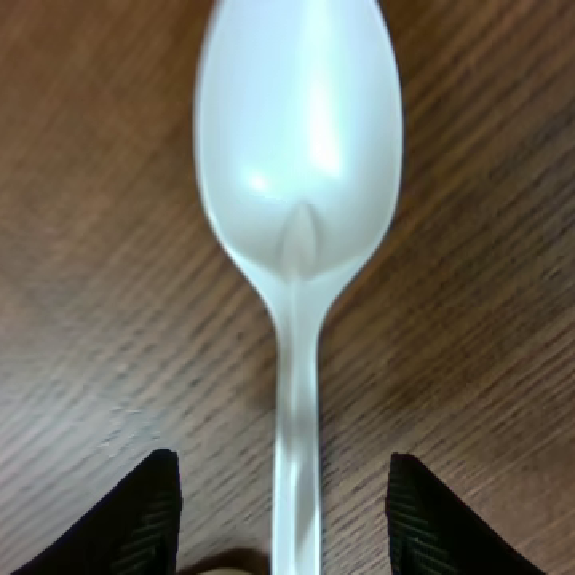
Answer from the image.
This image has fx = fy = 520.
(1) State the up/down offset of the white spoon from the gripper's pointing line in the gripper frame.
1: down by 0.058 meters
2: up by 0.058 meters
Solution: 2
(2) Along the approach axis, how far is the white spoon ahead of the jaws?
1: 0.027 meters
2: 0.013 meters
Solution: 1
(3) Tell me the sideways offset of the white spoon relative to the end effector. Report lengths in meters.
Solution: Right by 0.003 meters.
